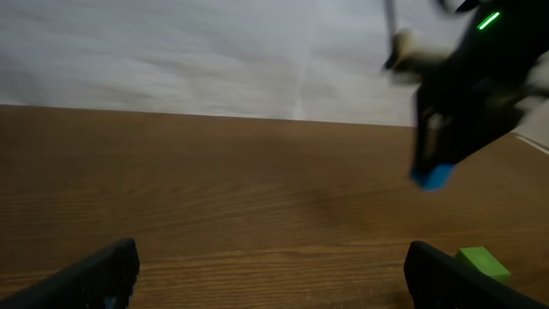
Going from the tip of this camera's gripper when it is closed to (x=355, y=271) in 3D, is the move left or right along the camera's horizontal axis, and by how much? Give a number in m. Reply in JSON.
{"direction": "right", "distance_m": 0.101}

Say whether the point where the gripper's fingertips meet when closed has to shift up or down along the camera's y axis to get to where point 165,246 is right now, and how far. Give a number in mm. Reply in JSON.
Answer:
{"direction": "down", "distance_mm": 67}

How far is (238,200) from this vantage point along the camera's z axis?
0.40 m

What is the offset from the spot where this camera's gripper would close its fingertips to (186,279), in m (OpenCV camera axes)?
(-0.083, 0.090, 0.184)

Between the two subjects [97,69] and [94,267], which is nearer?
[94,267]

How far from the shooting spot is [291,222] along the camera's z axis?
377 millimetres

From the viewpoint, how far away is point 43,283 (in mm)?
67

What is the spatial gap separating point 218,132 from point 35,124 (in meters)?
0.32

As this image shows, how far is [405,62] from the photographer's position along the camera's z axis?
11.08 inches

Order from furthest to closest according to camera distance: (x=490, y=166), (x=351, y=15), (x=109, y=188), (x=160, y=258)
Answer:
(x=490, y=166)
(x=351, y=15)
(x=109, y=188)
(x=160, y=258)

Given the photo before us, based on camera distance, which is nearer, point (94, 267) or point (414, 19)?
point (94, 267)

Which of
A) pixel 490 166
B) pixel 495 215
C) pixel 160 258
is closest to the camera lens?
pixel 160 258

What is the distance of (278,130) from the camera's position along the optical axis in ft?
2.05

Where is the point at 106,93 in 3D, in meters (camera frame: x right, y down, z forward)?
(-0.325, -0.125, 0.555)

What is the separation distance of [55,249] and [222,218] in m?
0.18

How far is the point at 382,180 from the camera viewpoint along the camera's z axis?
510 mm

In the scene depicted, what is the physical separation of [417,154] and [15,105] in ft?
2.24

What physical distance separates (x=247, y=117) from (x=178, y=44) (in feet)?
0.71

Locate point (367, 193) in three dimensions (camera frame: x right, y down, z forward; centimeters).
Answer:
(16.6, 6.4, 46.5)

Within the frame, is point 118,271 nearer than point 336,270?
Yes

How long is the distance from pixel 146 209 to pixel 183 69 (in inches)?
12.79

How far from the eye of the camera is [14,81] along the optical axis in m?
0.50

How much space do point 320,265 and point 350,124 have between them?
48.7 cm

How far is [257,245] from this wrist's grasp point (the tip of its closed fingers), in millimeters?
248

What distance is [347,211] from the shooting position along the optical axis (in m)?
0.42

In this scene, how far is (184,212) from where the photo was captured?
1.186ft

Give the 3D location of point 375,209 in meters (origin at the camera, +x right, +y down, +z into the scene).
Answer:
(0.166, 0.085, 0.430)
